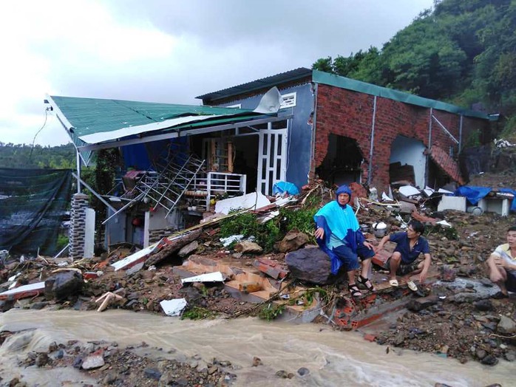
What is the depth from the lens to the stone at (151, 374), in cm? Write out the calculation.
Edges: (143, 371), (161, 375)
Real span across the view ≈ 15.0 cm
Apparent span = √((161 - 143)² + (375 - 371)²) = 18 px
Focal length ≈ 390 px
Depth = focal length · real span / apparent span = 390 · 15.0 / 18 = 325.0 cm
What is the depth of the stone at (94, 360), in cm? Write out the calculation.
Edges: (82, 362), (104, 362)
Real span across the view ≈ 20.6 cm
Apparent span = 104 - 82 = 22 px
Depth = focal length · real span / apparent span = 390 · 20.6 / 22 = 365.2 cm
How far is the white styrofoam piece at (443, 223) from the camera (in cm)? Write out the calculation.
Edges: (437, 221), (451, 226)
Real span across the view ≈ 37.0 cm
Apparent span = √((451 - 437)² + (226 - 221)²) = 15 px
Depth = focal length · real span / apparent span = 390 · 37.0 / 15 = 962.0 cm
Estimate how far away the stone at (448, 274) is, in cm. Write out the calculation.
Edges: (448, 264), (448, 281)
Real span across the view ≈ 26.0 cm
Apparent span = 281 - 264 = 17 px
Depth = focal length · real span / apparent span = 390 · 26.0 / 17 = 596.5 cm
